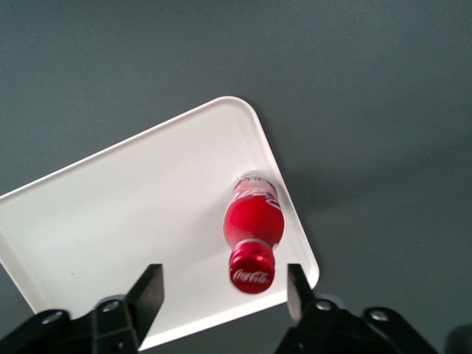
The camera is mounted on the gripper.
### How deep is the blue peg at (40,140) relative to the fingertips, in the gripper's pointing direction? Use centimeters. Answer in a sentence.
I don't see any blue peg in this image.

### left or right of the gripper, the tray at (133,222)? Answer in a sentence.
The answer is left.

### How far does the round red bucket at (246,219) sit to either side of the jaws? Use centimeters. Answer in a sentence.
I can't tell, because I don't see any round red bucket.

